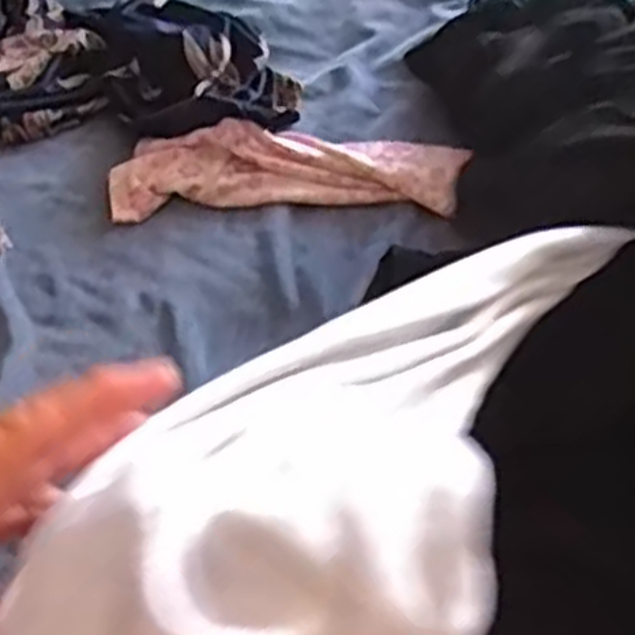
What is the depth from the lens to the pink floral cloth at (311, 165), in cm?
59.5
